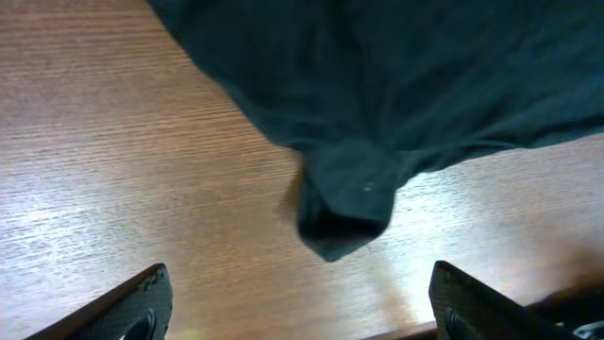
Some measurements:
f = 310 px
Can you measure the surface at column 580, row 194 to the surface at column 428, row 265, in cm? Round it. 14 centimetres
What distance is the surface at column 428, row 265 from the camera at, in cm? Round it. 25 centimetres
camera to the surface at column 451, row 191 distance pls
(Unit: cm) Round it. 22 centimetres
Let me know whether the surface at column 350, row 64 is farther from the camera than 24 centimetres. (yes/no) no
